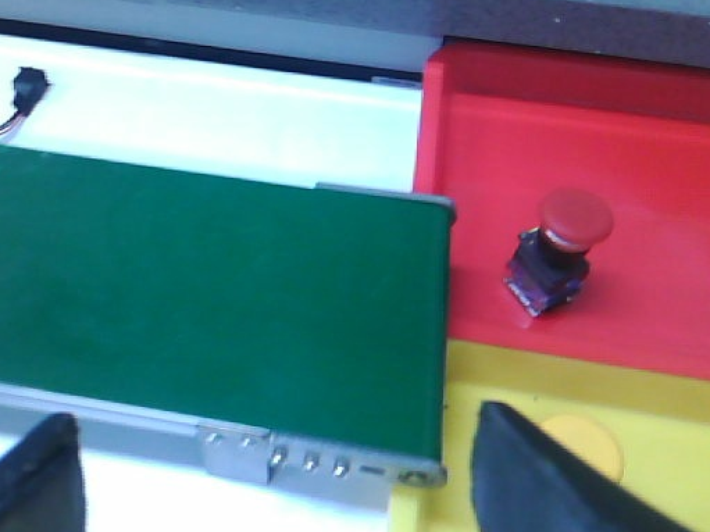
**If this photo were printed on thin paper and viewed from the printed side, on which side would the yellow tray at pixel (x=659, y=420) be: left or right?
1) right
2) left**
1)

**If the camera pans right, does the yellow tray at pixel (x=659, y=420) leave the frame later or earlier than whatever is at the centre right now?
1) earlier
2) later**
2)

